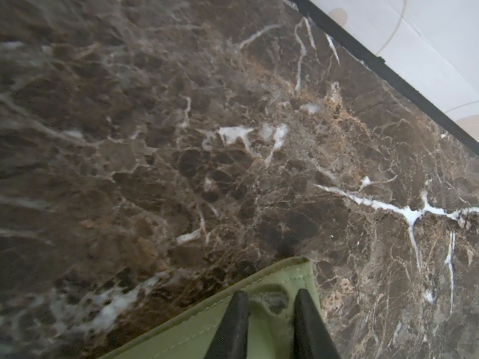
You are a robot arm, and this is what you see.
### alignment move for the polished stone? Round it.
left 4 cm and up 5 cm

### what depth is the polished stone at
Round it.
11 cm

